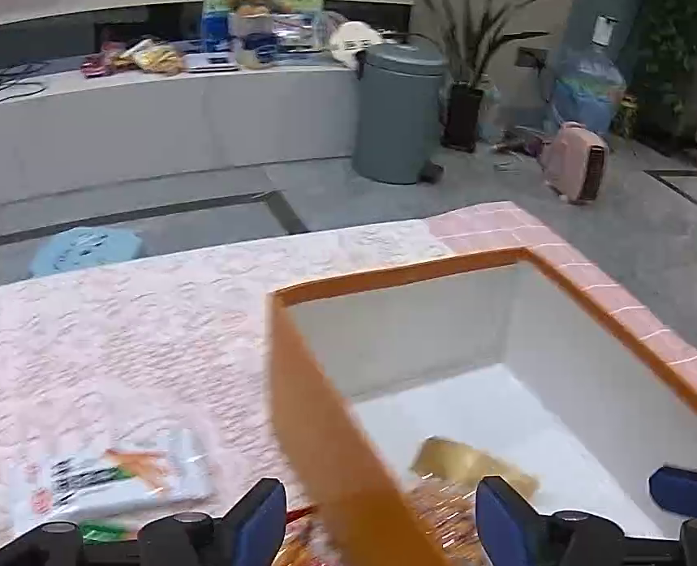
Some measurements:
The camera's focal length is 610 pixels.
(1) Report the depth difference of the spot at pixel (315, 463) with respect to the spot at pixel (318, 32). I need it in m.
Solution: -1.489
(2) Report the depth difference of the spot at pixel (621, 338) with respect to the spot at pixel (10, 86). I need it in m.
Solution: -1.142
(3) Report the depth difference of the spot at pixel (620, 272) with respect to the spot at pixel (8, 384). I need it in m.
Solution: 1.115
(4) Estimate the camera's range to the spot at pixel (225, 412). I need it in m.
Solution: 0.446
